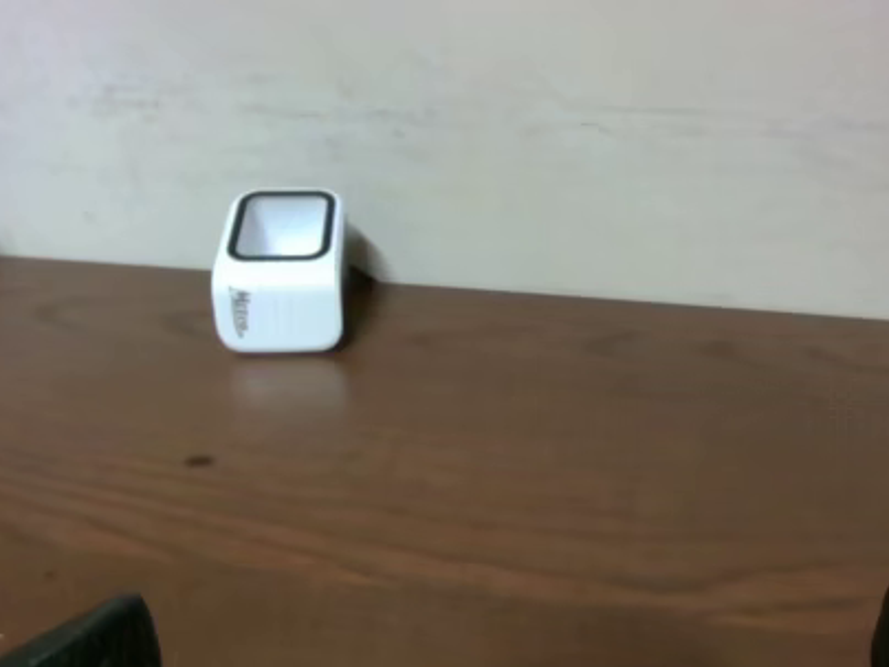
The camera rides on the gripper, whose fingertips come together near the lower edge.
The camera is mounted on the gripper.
The white barcode scanner seen at (278,267), left of the hand or right of it?

left

What forward advance puts the fingertips level with the white barcode scanner seen at (278,267)? I need it in cm. Roughly is fine. Just the number.

40

